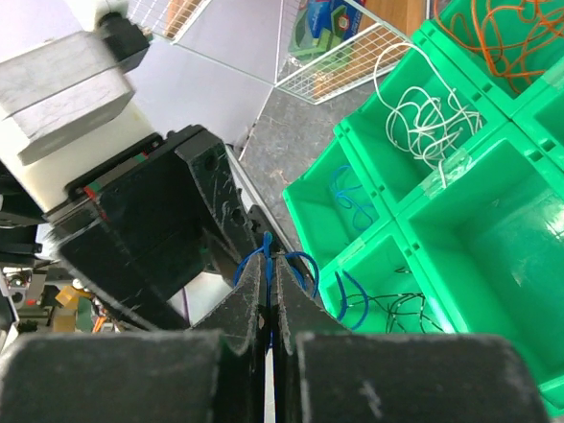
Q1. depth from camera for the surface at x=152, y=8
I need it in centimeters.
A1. Approximately 58.9 centimeters.

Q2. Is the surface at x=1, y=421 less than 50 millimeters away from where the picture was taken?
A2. yep

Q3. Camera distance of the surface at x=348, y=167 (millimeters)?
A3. The camera is 512 millimeters from the surface at x=348, y=167.

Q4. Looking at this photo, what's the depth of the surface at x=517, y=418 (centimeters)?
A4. The surface at x=517, y=418 sits about 3.0 centimeters away.

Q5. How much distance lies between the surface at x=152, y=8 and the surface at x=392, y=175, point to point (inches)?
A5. I'd say 18.6 inches.

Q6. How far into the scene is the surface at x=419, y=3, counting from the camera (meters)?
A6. Somewhere near 0.453 meters.

